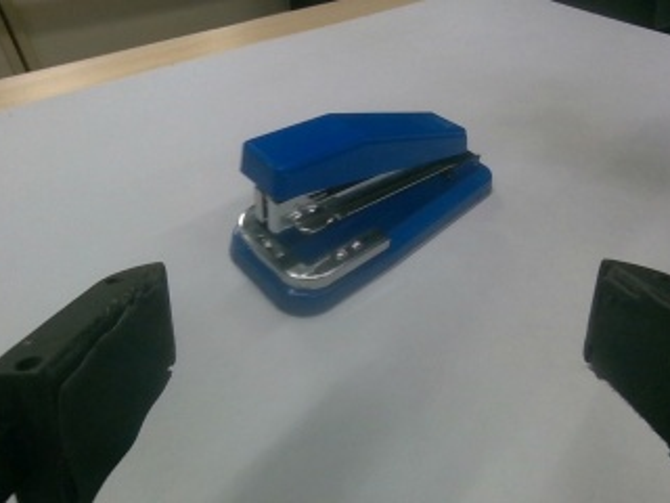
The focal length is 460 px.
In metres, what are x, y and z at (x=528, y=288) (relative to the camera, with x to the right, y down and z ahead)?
(0.082, 0.016, 0.192)

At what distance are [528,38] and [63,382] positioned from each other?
438 mm

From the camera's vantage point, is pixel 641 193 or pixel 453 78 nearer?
pixel 641 193

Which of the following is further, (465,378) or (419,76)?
(419,76)

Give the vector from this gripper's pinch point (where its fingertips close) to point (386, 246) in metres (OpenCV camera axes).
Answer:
(0.012, -0.010, 0.076)

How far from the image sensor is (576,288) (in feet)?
0.635

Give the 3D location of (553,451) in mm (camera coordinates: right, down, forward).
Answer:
(70, 64, 144)

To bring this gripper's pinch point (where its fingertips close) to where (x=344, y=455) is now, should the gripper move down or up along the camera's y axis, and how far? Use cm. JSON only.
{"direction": "down", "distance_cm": 5.6}

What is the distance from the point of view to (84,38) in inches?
49.17

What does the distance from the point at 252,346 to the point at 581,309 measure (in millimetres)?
133

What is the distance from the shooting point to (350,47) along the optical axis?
14.29 inches

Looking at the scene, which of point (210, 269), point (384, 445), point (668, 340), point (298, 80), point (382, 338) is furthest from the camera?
point (298, 80)

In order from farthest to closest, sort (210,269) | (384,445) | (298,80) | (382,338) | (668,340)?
(298,80), (210,269), (382,338), (384,445), (668,340)

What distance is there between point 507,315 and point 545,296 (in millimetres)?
21

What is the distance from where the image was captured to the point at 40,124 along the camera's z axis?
26.5 cm

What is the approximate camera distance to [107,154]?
0.811ft

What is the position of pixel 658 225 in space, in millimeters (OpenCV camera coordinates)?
(161, -13, 225)

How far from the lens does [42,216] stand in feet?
0.690

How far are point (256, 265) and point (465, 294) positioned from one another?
87 mm

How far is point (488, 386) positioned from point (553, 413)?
22mm

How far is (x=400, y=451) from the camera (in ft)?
0.466

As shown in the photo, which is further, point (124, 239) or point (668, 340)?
point (124, 239)

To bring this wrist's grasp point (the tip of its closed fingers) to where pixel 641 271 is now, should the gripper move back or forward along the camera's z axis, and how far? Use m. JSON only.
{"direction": "back", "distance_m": 0.030}

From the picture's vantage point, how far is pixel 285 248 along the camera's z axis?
0.177 meters

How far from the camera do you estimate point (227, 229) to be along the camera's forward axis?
0.687 feet

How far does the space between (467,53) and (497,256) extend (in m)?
0.231

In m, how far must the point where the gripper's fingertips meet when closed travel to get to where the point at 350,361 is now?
0.060
